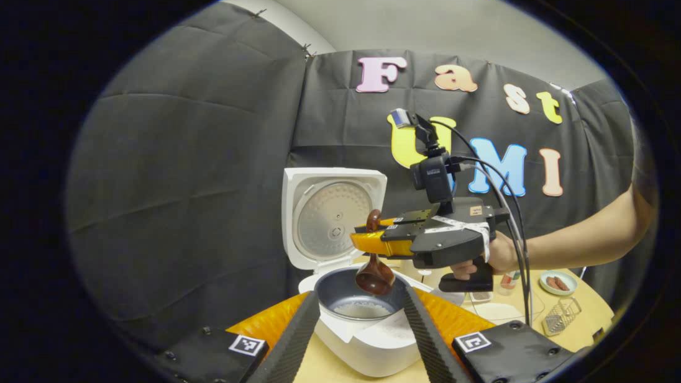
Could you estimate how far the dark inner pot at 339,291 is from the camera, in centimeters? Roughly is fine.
The camera is 43 centimeters from the dark inner pot at 339,291.
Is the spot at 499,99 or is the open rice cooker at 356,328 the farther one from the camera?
The spot at 499,99 is farther.
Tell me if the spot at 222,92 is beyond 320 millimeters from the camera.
Yes.
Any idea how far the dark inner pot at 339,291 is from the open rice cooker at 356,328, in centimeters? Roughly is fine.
approx 19 centimeters
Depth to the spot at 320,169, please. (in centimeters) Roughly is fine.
Around 38 centimeters.
